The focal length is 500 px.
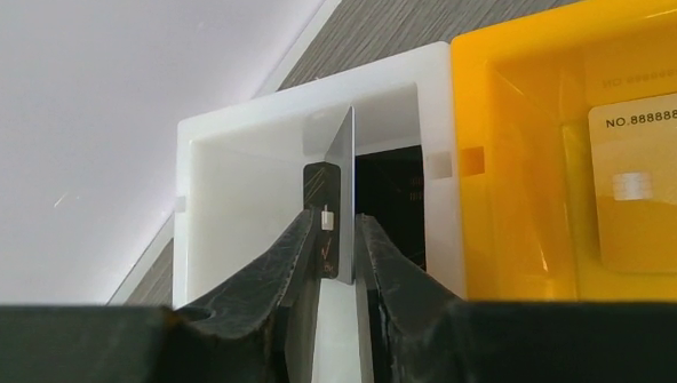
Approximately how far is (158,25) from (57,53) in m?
0.046

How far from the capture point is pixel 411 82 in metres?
0.138

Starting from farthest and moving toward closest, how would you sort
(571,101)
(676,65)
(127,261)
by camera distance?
(127,261) → (571,101) → (676,65)

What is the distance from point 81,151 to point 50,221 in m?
0.056

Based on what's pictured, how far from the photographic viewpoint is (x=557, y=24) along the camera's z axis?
114 mm

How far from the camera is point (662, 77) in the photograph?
0.438 ft

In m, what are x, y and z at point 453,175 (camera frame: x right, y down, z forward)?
(0.029, -0.004, 0.125)

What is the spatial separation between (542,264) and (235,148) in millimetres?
121

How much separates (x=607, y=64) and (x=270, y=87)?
0.198 meters

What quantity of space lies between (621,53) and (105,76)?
221 mm

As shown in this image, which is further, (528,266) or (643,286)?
(643,286)

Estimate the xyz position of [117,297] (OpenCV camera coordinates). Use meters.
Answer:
(-0.158, 0.076, 0.357)

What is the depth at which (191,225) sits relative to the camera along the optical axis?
192 mm

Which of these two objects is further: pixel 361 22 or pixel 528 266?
pixel 361 22

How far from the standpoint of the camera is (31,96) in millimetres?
228

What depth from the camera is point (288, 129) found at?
18.0cm

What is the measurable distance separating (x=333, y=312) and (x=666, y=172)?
145mm

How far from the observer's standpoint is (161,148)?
29.6cm

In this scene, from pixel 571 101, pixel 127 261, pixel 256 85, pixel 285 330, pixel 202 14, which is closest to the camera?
pixel 285 330

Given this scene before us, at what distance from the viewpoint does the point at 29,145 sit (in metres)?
0.247

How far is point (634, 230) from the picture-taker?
0.151m

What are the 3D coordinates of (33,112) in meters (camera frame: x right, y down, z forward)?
(-0.145, -0.038, 0.234)
